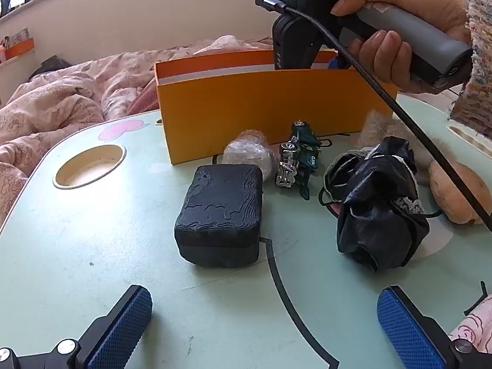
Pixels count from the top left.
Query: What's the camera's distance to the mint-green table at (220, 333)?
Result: around 11.3 cm
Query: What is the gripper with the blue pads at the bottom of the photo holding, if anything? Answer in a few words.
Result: Nothing
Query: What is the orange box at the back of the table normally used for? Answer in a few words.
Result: Holding or storing things
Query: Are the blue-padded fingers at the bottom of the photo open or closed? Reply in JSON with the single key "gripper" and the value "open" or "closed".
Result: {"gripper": "open"}
